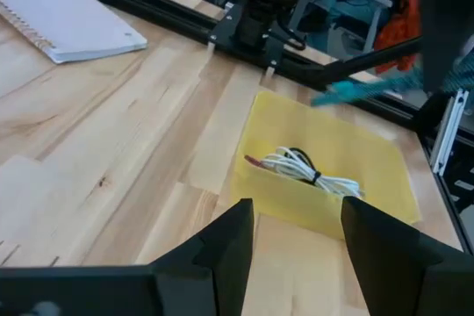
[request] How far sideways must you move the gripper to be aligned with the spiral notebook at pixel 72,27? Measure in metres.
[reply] left by 0.272 metres
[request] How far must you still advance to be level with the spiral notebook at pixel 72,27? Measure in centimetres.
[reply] 30.8 centimetres
